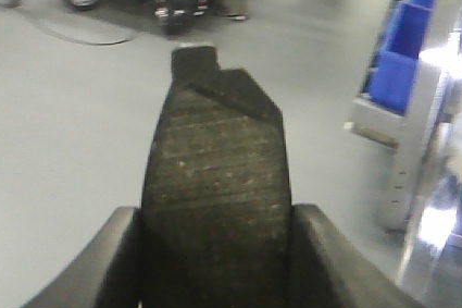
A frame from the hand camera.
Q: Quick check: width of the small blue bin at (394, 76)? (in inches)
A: 3.3in
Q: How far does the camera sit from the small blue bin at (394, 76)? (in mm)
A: 1296mm
